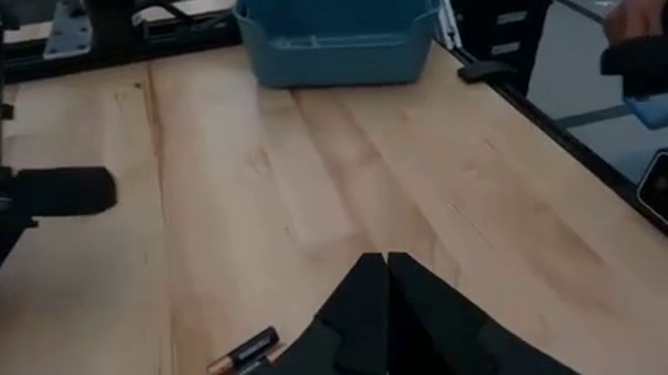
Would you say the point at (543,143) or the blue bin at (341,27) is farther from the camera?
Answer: The blue bin at (341,27).
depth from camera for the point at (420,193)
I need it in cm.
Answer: Approximately 39.7 centimeters.
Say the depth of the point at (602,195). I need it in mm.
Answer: Approximately 389 millimeters.
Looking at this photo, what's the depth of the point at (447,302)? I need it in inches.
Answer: Approximately 3.1 inches.
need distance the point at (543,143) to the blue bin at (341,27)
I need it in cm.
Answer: Approximately 27.3 centimeters.
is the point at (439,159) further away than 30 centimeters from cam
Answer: Yes.
